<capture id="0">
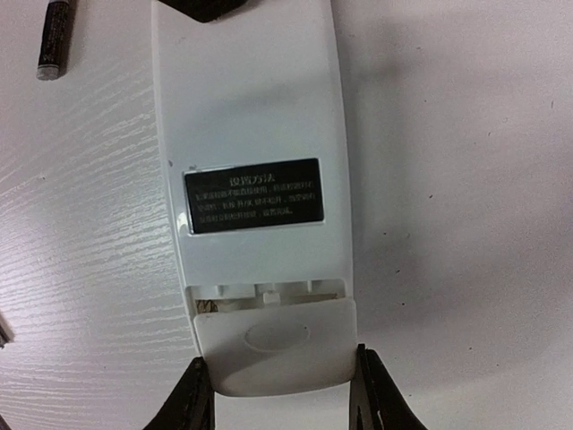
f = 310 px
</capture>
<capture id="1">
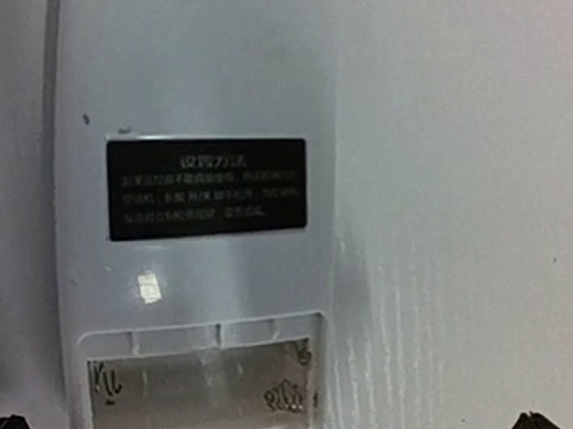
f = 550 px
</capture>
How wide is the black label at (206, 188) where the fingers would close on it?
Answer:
1.7 centimeters
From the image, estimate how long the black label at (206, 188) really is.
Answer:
3.7 centimeters
